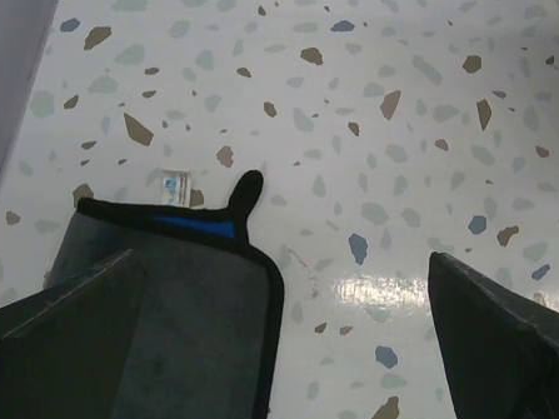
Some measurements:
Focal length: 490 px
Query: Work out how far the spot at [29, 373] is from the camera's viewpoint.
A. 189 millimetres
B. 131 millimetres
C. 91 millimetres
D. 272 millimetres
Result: C
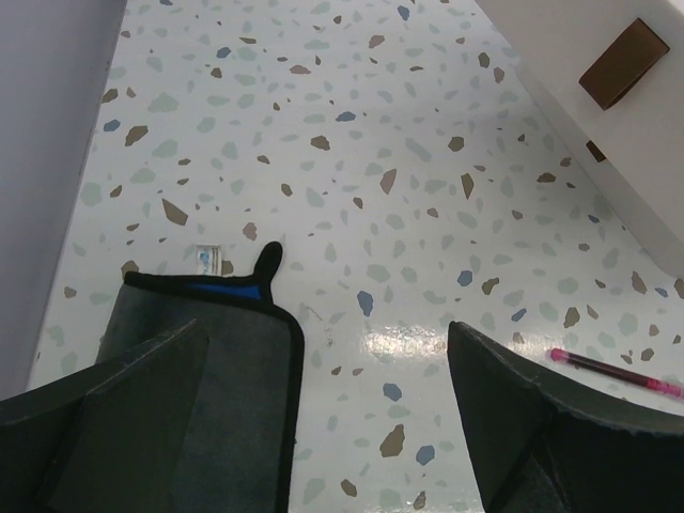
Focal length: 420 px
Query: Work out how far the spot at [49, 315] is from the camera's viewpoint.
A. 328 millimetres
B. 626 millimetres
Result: A
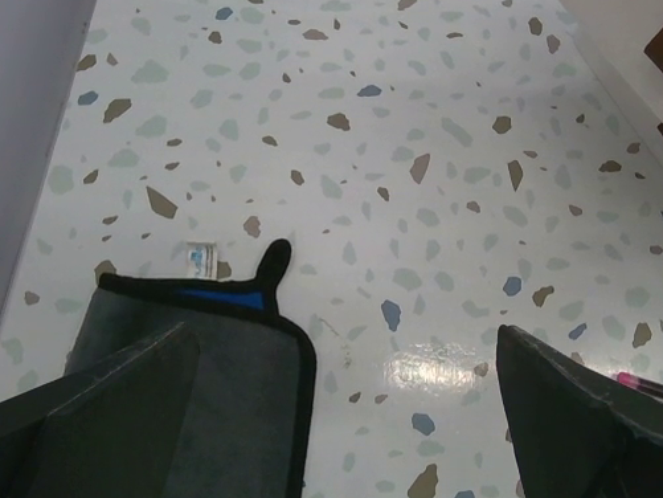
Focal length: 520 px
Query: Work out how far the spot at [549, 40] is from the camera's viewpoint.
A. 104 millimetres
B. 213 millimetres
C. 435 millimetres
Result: C
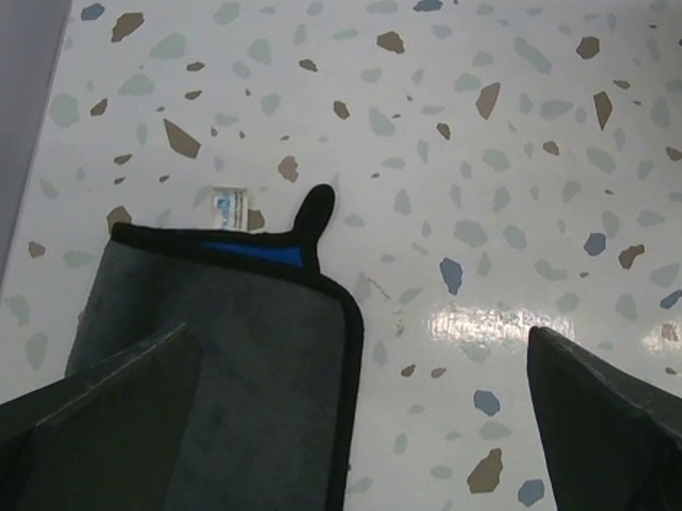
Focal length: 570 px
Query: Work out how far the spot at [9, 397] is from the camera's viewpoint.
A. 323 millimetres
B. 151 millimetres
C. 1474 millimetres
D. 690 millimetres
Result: A
